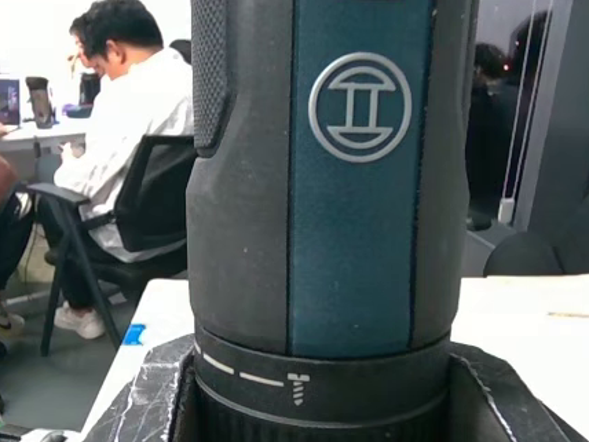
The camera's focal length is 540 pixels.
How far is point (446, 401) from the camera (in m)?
0.081
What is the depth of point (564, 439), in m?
0.064
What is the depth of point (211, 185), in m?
0.070
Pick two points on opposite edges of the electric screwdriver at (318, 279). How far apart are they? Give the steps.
True span ≈ 3.7 cm
Edges: (190, 277), (458, 282)
Span in pixels = √((458 - 190)² + (282 - 277)²) = 268 px
